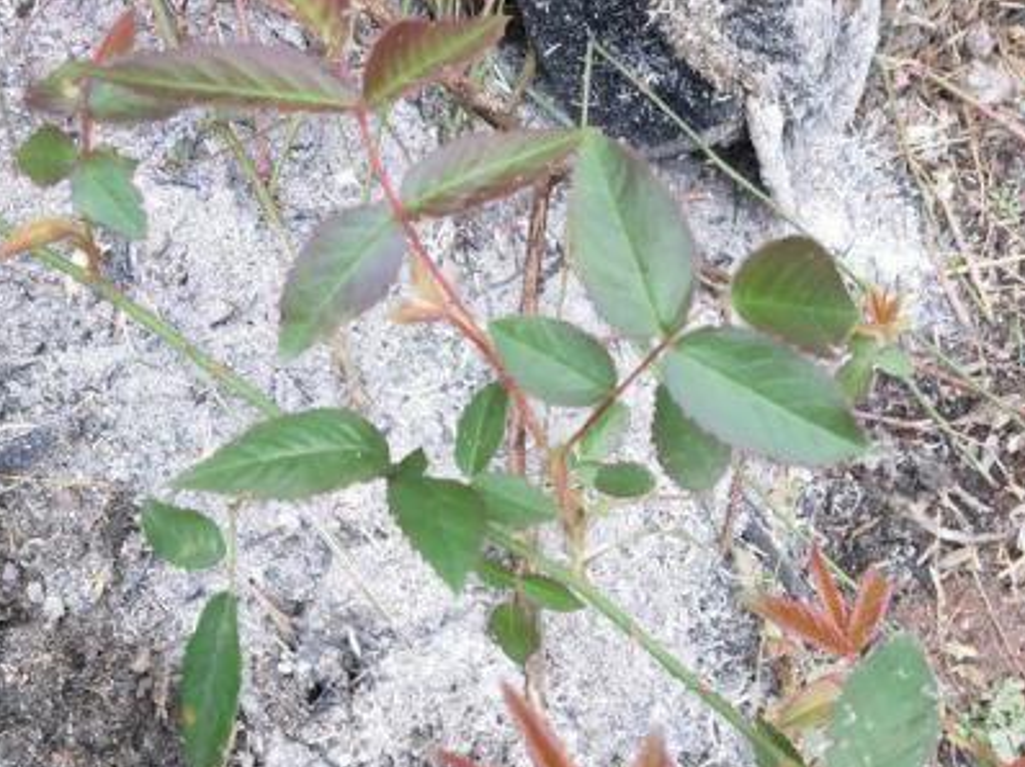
### Where along the depth axis is the serrated leaf at x=227, y=78, counting from the camera?
[1] 16 inches [2] 25 inches
[1]

### Which of the spot at x=202, y=701 and the spot at x=343, y=294 is at the greater distance from the camera?
[1] the spot at x=343, y=294 [2] the spot at x=202, y=701
[2]

### How far is the serrated leaf at x=227, y=78 from the plant stem at x=647, y=647?
[1] 6 inches [2] 4 inches
[1]

### Has the plant stem at x=647, y=647 got more than 40 inches of space between it and the camera?
[1] No [2] Yes
[1]

### What depth does the camera see the spot at x=964, y=593 at?
[1] 54 inches [2] 17 inches [3] 30 inches [4] 98 inches
[3]

### Tell me the distance from the viewpoint to the spot at x=791, y=528.
[1] 185 inches [2] 54 inches [3] 29 inches [4] 100 inches
[3]

### Please estimate how far the spot at x=964, y=593 lies from the spot at x=343, y=294.
[1] 47 inches [2] 27 inches [3] 16 inches [4] 80 inches
[3]

